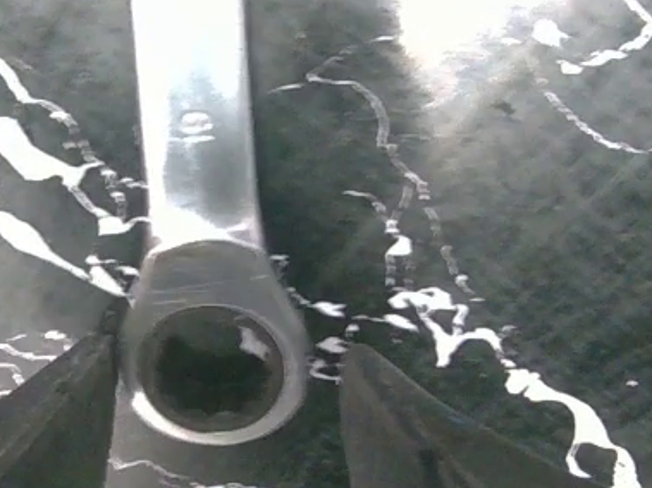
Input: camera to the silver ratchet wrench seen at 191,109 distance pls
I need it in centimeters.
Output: 12.4 cm
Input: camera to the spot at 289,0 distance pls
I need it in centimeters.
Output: 12.3 cm
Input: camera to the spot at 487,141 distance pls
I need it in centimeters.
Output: 13.6 cm
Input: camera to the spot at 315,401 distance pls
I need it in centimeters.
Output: 15.6 cm
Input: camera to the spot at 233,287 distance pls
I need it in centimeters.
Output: 13.1 cm
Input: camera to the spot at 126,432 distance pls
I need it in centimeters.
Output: 15.4 cm
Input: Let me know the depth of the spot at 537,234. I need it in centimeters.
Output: 14.5 cm
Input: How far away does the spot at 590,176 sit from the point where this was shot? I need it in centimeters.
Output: 14.1 cm
